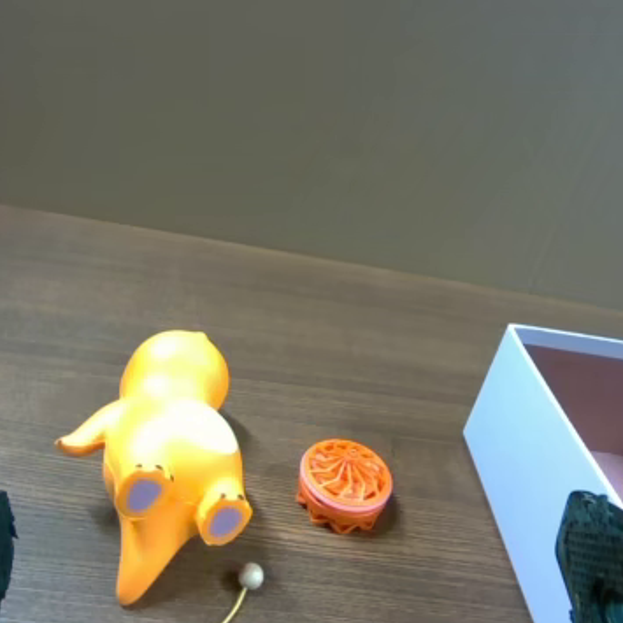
[request] On which side should I place a label so it stays clear of the toy, left or right?
[reply] right
[request] If you had to point to where the toy isn't, would you point left or right of centre?
[reply] right
